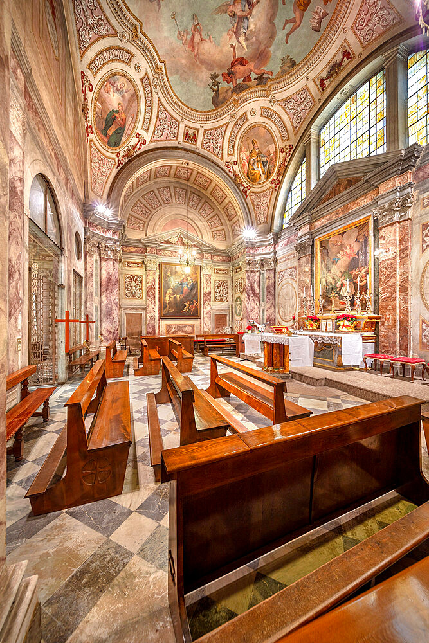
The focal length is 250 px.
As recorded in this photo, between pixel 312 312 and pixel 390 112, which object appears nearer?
pixel 390 112

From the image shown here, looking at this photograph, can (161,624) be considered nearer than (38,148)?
Yes

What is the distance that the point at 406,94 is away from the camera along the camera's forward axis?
646cm

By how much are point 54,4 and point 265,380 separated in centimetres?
812

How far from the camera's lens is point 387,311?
20.8 ft

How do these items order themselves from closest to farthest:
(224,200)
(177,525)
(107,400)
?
1. (177,525)
2. (107,400)
3. (224,200)

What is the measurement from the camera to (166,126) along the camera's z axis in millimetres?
9625

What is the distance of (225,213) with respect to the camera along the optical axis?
1334cm

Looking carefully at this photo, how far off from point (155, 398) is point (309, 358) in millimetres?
3748

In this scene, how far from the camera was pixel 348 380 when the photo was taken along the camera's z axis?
481 centimetres

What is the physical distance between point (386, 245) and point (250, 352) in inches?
177

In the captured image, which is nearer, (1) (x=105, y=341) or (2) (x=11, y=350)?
(2) (x=11, y=350)

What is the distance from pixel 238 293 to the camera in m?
13.2

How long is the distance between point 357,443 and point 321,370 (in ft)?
15.5

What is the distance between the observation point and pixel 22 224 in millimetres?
3348

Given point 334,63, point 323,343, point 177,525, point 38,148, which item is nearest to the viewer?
point 177,525

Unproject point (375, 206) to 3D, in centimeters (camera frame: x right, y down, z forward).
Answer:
(446, -319, 678)

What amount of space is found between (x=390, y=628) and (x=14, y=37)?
18.6ft

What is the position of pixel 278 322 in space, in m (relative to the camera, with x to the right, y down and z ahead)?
(2.95, 0.04, 11.27)

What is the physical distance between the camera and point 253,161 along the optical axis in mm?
11047

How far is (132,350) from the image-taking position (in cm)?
1127

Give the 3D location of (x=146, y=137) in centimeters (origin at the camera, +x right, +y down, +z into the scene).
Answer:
(-264, -719, 961)

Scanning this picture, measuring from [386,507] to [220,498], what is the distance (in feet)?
4.58
